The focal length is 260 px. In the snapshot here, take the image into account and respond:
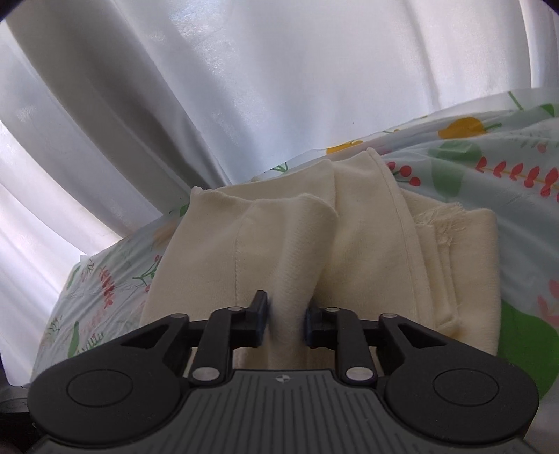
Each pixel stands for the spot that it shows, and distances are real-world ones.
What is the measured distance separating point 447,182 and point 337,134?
0.200 metres

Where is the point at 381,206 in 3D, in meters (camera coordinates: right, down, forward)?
(0.075, -0.023, 0.188)

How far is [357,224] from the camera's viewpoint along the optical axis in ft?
0.616

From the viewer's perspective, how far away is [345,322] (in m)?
0.086

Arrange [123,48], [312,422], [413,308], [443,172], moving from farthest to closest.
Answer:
1. [123,48]
2. [443,172]
3. [413,308]
4. [312,422]

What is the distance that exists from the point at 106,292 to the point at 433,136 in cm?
54.2

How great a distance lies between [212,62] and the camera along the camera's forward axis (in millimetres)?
262

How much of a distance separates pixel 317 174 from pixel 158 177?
28.2 centimetres

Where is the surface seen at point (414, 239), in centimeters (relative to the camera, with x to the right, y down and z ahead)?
(8.5, 0.2, 15.5)

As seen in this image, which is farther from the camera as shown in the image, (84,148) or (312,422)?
(84,148)

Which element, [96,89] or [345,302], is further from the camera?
[96,89]

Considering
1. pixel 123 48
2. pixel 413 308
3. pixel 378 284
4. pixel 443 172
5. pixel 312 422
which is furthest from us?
pixel 123 48

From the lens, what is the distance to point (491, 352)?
9.3 cm

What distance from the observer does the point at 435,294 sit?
0.428 ft

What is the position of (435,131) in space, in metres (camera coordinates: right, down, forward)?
(0.183, -0.126, 0.256)

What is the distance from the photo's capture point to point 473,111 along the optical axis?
237 mm

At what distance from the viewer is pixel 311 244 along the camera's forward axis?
126mm

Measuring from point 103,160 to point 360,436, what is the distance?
1.550 feet

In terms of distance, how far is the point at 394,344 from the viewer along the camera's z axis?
0.228ft

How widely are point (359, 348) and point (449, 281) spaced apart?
0.099 m

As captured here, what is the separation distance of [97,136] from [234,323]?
0.379m

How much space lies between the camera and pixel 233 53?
25.4 centimetres
